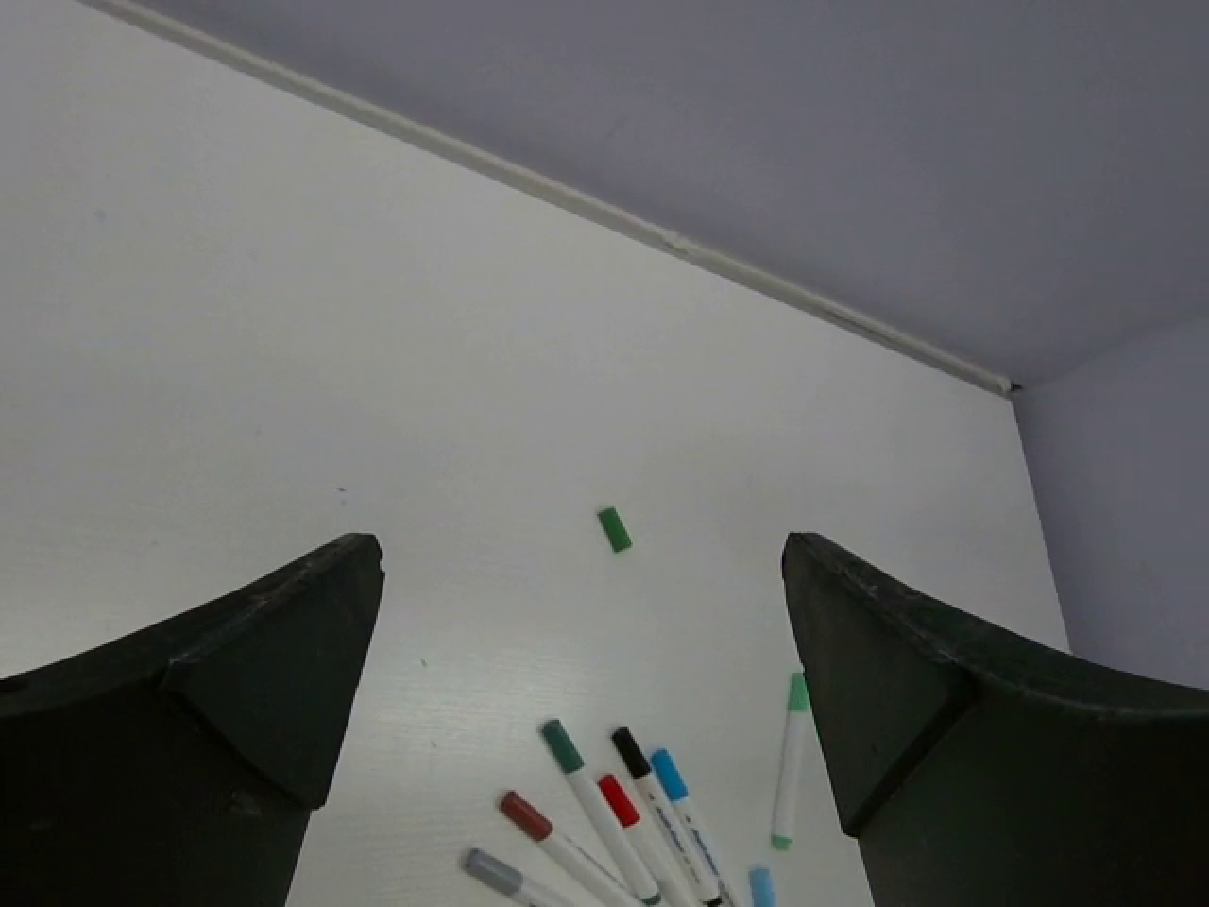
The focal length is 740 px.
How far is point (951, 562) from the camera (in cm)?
71.5
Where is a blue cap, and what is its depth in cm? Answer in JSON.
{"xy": [662, 760], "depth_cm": 46.4}
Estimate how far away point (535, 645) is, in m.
0.449
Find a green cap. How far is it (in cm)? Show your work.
Pixel: (560, 745)
Edge pixels: (547, 722), (575, 769)
Size in the image = sqrt((575 - 547)**2 + (769 - 722)**2) = 55 px
True size ~ 3.1 cm
Depth = focal length * true size / size in the image = 740 * 3.1 / 55 = 41.7 cm
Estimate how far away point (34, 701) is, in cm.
6.7
